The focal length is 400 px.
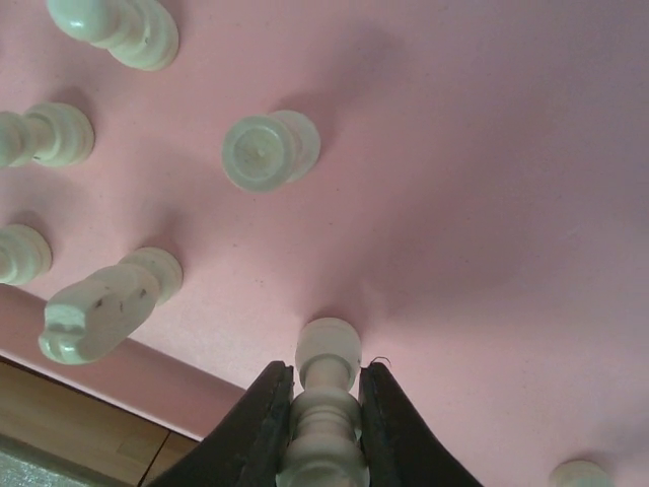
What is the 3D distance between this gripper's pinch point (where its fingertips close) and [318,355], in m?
0.007

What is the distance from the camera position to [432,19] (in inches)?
3.44

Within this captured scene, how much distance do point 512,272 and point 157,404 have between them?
10.4 centimetres

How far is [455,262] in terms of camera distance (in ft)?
0.34

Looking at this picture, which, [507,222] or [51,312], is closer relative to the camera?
[51,312]

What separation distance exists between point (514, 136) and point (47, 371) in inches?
5.36

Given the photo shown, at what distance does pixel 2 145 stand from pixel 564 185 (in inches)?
4.85

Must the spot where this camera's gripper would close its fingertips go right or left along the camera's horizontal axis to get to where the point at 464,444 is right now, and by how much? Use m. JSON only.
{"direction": "right", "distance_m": 0.042}

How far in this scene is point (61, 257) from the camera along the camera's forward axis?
111 millimetres

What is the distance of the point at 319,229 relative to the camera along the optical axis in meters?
0.10

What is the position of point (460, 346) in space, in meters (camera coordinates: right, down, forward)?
(0.038, 0.029, 0.110)

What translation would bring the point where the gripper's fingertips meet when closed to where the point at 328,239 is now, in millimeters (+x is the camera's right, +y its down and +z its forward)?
(0, -35, 9)

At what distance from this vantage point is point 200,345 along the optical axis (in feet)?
0.38

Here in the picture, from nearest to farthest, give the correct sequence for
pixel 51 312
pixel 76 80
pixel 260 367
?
pixel 51 312
pixel 76 80
pixel 260 367

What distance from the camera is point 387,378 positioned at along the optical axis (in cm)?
8.1

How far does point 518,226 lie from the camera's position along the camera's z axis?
3.92 inches

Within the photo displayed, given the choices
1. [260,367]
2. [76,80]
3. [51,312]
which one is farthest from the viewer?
[260,367]

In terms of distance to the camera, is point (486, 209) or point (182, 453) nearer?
point (486, 209)

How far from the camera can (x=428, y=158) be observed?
3.79 inches

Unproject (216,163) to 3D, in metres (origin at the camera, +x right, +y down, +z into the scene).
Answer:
(-0.027, -0.020, 0.100)

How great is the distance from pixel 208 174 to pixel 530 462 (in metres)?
0.13

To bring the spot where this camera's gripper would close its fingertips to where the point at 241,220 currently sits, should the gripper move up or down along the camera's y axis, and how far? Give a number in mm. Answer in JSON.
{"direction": "up", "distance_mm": 40}

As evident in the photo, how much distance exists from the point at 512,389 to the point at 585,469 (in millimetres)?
35

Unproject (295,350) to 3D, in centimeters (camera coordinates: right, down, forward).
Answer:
(-0.8, 3.1, 11.4)

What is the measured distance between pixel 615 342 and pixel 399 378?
59 millimetres

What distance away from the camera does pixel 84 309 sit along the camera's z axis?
76 millimetres

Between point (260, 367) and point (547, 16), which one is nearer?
point (547, 16)
